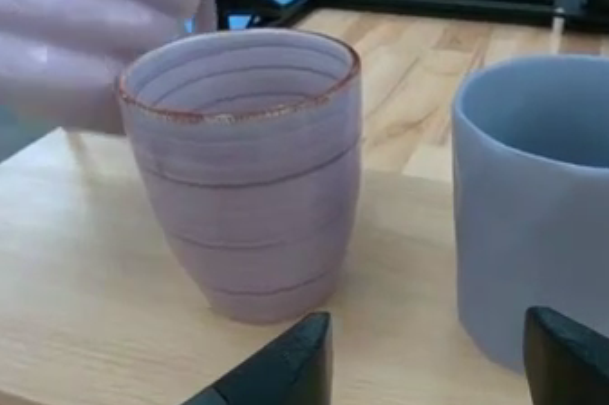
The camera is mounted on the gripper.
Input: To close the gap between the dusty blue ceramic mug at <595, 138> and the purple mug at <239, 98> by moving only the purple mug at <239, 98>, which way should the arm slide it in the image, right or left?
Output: right
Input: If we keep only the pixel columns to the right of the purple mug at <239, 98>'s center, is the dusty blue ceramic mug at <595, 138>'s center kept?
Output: yes
